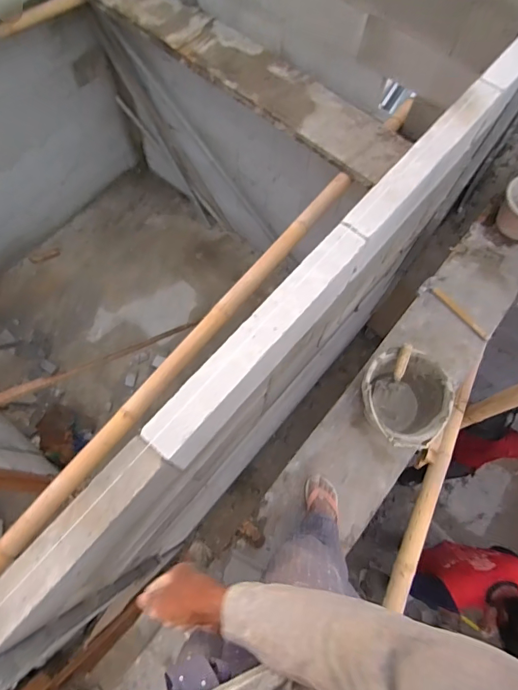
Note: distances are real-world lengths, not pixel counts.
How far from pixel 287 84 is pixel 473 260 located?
4.430 ft

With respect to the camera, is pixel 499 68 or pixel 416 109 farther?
pixel 416 109

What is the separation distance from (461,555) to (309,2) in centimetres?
293.2

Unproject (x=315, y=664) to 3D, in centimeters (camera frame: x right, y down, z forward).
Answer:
(5.2, 29.1, 37.0)

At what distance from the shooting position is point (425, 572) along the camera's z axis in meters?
2.002

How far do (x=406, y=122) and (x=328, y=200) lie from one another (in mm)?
683

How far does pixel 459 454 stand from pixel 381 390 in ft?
4.839

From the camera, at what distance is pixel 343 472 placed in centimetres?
139.0

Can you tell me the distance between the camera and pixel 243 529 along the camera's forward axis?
4.296ft

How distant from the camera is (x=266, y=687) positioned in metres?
0.414

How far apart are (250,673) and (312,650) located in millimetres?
99

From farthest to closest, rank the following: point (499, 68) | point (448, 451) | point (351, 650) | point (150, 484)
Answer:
1. point (448, 451)
2. point (499, 68)
3. point (150, 484)
4. point (351, 650)

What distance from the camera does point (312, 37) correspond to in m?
2.234

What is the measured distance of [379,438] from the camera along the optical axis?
1420 millimetres

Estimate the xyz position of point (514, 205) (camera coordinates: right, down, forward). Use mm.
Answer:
(1064, -581, 1723)

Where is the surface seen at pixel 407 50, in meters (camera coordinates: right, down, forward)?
(0.714, -1.412, 1.986)

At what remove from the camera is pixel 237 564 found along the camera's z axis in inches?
43.70

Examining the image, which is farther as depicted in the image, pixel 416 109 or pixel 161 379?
pixel 416 109

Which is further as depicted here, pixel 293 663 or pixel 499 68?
pixel 499 68

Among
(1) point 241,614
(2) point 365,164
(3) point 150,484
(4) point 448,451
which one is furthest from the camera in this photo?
(2) point 365,164

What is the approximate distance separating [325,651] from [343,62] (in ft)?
8.572

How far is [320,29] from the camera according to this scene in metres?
2.181

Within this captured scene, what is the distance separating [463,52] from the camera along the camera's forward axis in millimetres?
1799
